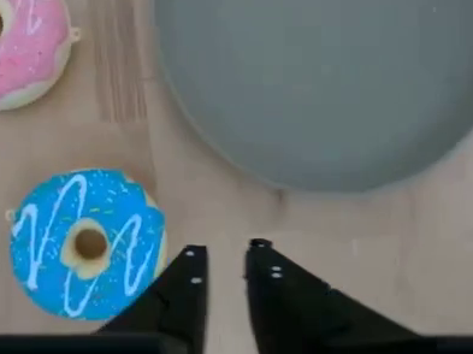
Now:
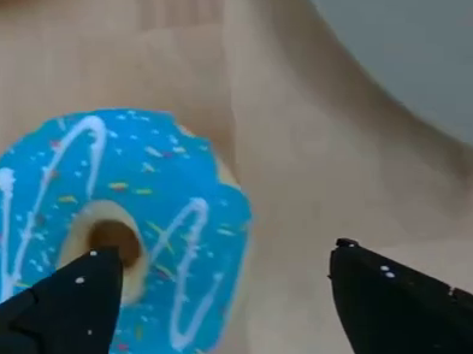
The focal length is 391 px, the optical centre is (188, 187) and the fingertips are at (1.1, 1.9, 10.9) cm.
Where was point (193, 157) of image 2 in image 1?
[132, 193]
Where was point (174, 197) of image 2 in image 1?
[124, 214]
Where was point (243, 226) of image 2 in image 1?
[160, 228]
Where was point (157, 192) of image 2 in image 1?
[115, 212]
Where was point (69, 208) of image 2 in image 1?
[68, 223]
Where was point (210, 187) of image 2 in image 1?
[142, 208]
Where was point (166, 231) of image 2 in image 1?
[120, 233]
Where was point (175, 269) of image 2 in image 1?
[125, 252]
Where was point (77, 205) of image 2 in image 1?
[72, 221]
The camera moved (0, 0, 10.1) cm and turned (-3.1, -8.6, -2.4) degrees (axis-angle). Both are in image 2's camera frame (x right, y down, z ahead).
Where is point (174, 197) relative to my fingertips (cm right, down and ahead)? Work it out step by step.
Match in image 1: (124, 214)
Lens distortion: small
Without the rotation = (124, 214) rotated by (3.1, 8.6, 2.4) degrees = (183, 191)
Shift in x = 183 - 174 = 9 px, too small to triangulate
Depth by eye ≈ 9.8 cm
Right of the camera = (x - centre x) * depth / focal length = (174 - 188) * 9.8 / 391 = -0.4 cm
Down from the camera = (y - centre y) * depth / focal length = (197 - 187) * 9.8 / 391 = 0.3 cm
From the fingertips = (right, down, depth) - fingertips = (-0.4, 0.3, 9.8) - (1.1, 1.9, 10.9) = (-1.5, -1.6, -1.1) cm
Between the fingers? no
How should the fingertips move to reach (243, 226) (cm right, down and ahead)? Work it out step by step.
Match in image 1: (160, 228)
Lens distortion: small, but the parallax is too slight for a reliable depth
Depth by eye ≈ 10.3 cm
Right of the camera = (x - centre x) * depth / focal length = (243 - 188) * 10.3 / 391 = 1.4 cm
Down from the camera = (y - centre y) * depth / focal length = (226 - 187) * 10.3 / 391 = 1.0 cm
From the fingertips = (right, down, depth) - fingertips = (1.4, 1.0, 10.3) - (1.1, 1.9, 10.9) = (0.3, -0.9, -0.6) cm
Between the fingers? yes
